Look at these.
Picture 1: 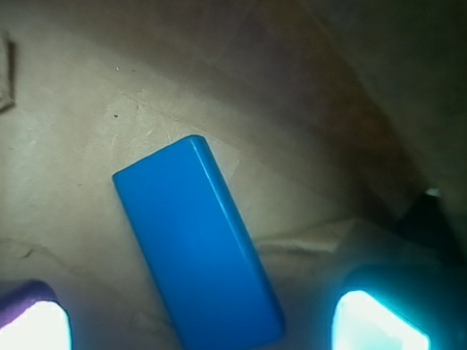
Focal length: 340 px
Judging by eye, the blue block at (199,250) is 98 mm from the camera.
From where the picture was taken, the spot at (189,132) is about 113 mm away.
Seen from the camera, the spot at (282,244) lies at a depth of 115 mm.
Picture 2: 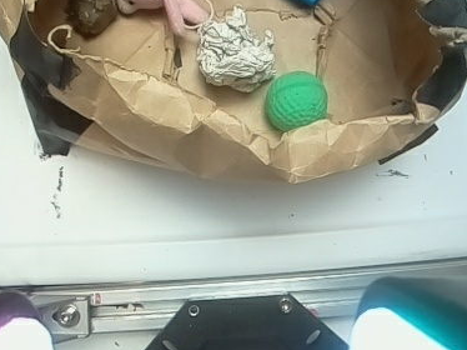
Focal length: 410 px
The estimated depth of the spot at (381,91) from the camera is 308 mm.
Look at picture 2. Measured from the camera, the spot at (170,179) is 295 mm away.
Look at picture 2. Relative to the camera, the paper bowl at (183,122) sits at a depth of 191 mm.
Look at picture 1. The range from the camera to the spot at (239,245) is 98 mm.
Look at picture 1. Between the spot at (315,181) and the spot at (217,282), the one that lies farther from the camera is the spot at (315,181).
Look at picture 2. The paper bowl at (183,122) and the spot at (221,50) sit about 98 mm from each other.
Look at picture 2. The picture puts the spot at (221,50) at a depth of 269 mm.
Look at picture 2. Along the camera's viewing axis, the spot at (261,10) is 308 mm out.
